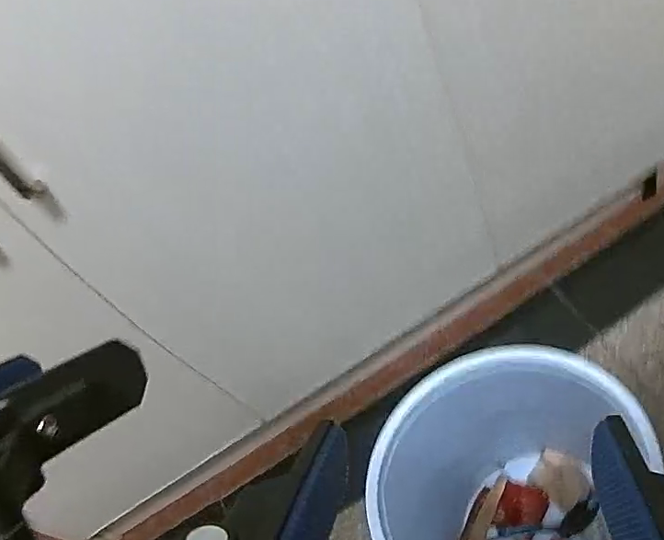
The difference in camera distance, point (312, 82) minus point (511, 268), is -30 cm.
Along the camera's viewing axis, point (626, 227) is 78 cm out.
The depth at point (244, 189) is 51 cm.
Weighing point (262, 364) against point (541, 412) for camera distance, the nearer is point (541, 412).
